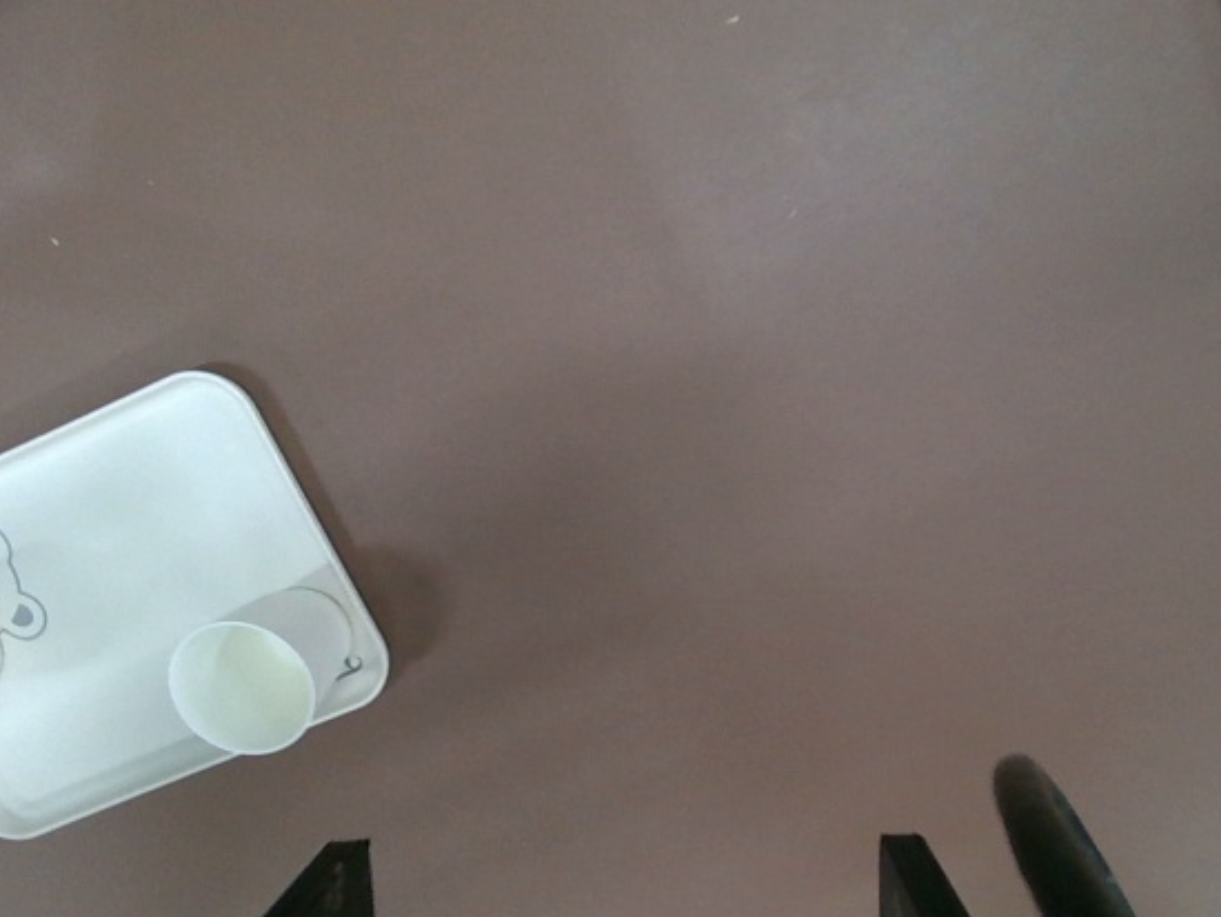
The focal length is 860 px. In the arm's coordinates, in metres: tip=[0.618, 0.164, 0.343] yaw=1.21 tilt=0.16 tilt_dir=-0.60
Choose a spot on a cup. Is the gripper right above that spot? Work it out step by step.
Cup: at (249, 676)
Going straight down, the gripper lands at: (680, 477)
Gap right in the picture ≈ -0.251 m
Gap up in the picture ≈ -0.109 m
Picture right, in the arm's axes = (cos(yaw), sin(yaw)) = (cos(1.21), sin(1.21)) = (0.353, 0.936)
Picture up, in the arm's axes = (-sin(yaw), cos(yaw)) = (-0.936, 0.353)
Move = gap right × picture right + gap up × picture up = -0.251 × (0.353, 0.936) + (-0.109) × (-0.936, 0.353) = (0.013, -0.273) m
New position = tip + move = (0.618, 0.164) + (0.013, -0.273) = (0.631, -0.109) m
Distance to move = √(0.013² + (-0.273)²) = 0.273 m
Lined up (within 0.02 m)? 0.273 ≥ 0.02, so no
